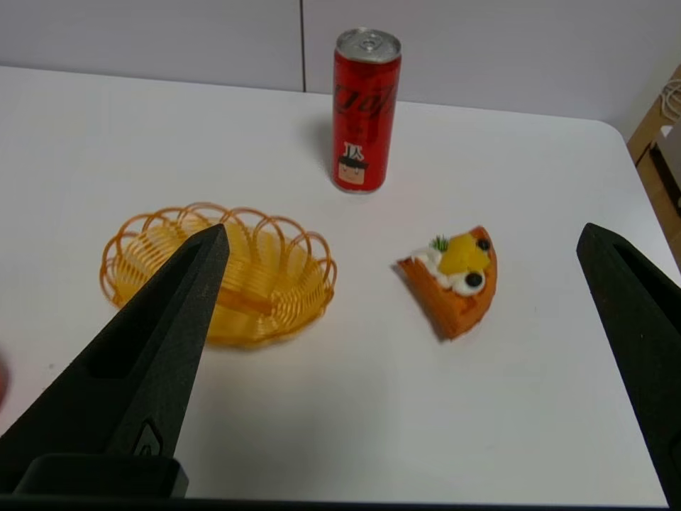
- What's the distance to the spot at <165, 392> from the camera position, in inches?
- I'd estimate 3.3 in.
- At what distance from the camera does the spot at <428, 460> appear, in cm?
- The spot at <428, 460> sits about 32.5 cm away.
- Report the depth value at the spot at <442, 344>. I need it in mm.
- About 379 mm from the camera.
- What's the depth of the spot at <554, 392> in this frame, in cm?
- That's 35.6 cm.
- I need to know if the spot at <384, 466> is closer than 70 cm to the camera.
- Yes
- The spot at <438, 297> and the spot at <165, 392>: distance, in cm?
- That's roughly 30.1 cm.
